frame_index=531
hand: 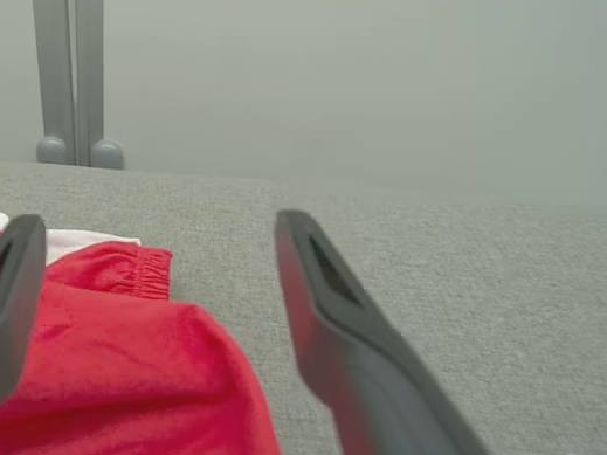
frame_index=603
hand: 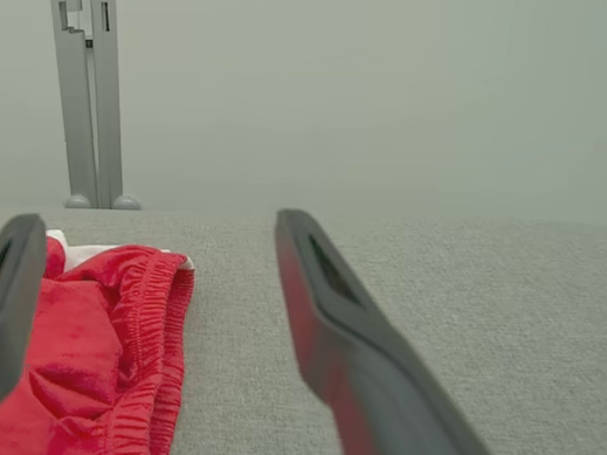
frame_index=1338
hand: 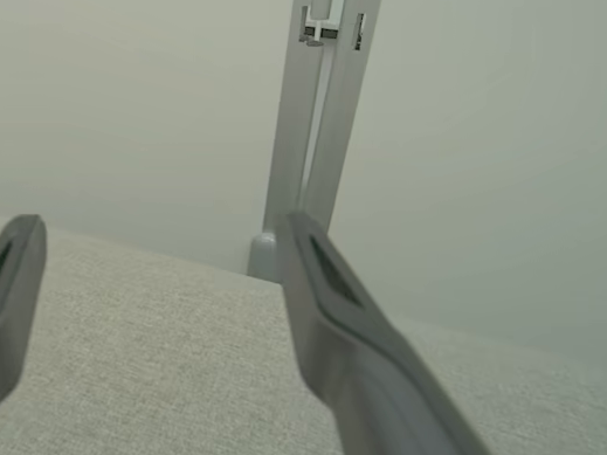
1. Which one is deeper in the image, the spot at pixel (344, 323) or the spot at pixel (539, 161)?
spot at pixel (539, 161)
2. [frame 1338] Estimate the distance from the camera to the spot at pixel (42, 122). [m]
0.679
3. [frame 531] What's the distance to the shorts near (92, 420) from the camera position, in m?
0.179
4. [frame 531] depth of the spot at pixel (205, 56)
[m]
0.623
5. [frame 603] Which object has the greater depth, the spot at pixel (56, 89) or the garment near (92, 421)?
spot at pixel (56, 89)
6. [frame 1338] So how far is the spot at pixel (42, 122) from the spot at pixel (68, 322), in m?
0.449
